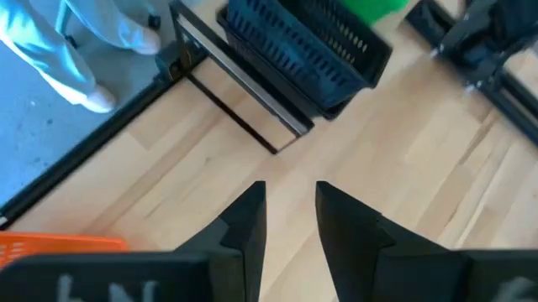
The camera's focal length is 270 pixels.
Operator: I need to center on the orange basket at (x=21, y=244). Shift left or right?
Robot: left
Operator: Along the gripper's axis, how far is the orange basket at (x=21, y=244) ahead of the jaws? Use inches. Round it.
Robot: 7
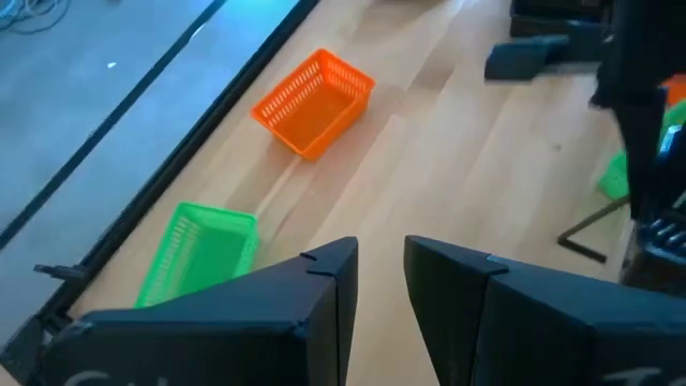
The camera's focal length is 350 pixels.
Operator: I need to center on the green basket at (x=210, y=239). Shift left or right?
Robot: left
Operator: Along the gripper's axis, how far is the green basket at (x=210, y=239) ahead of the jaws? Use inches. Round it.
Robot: 13
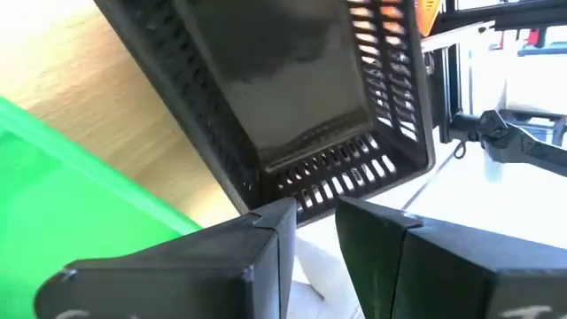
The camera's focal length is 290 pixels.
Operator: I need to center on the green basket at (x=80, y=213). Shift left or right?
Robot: left
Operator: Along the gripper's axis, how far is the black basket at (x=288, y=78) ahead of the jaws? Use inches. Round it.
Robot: 5
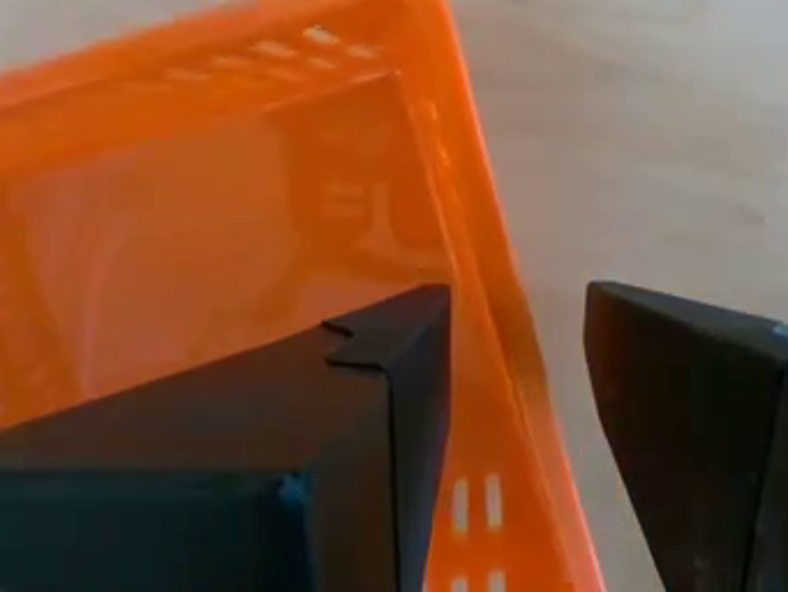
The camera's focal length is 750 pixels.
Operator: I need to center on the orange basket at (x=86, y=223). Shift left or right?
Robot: left
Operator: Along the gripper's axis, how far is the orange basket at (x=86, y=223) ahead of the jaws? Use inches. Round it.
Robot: 2
